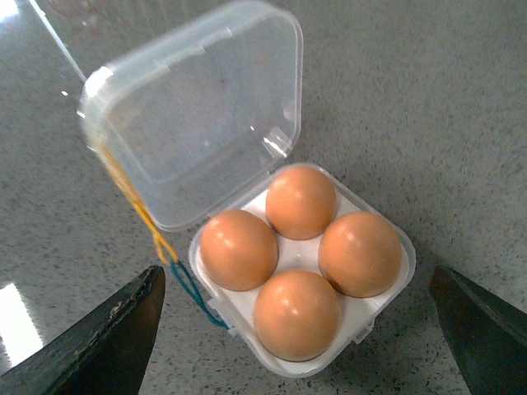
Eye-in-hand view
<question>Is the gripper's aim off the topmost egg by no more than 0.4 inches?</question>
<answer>no</answer>
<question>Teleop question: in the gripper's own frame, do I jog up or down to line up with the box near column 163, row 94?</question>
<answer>up</answer>
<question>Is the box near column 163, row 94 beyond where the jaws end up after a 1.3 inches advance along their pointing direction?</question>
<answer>yes</answer>
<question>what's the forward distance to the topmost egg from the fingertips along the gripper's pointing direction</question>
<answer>3.0 inches</answer>
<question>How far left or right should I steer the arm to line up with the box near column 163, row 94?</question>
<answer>left by 2.1 inches</answer>
